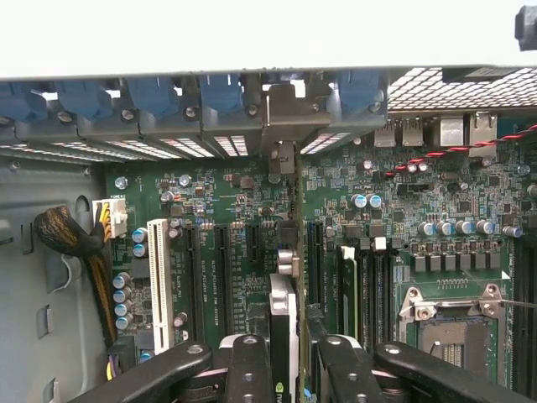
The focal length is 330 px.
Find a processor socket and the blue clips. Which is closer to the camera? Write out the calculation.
Processor socket: pixel (453, 328), depth ≈ 22.6 cm
Blue clips: pixel (223, 91), depth ≈ 9.5 cm
Depths: 9.5 < 22.6
Answer: blue clips
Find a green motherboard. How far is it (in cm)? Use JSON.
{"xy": [217, 210], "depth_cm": 21.9}
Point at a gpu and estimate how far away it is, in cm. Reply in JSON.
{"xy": [284, 312], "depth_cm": 13.6}
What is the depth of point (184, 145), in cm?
14.4
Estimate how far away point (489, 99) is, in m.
0.164
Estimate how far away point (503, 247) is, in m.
0.227
